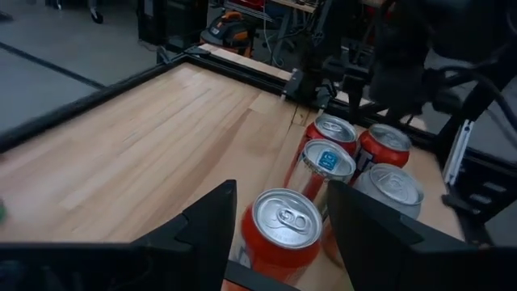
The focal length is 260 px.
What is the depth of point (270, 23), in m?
3.317
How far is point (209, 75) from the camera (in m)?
0.735
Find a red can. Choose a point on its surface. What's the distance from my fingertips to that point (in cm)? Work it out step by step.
Where the fingertips would meet: pixel (284, 193), depth ≈ 11.0 cm
Red can: pixel (277, 250), depth ≈ 18.2 cm
Forward = object depth - fingertip depth = 18.2 - 11.0 = 7.2 cm
Right of the fingertips ≈ 0.2 cm
Down from the fingertips ≈ 5.2 cm
Total distance = sqrt(forward^2 + right^2 + down^2) = sqrt(7.2^2 + 0.2^2 + 5.2^2) = 8.9 cm
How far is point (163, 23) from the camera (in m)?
2.664
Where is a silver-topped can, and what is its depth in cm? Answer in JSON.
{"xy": [384, 182], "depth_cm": 25.7}
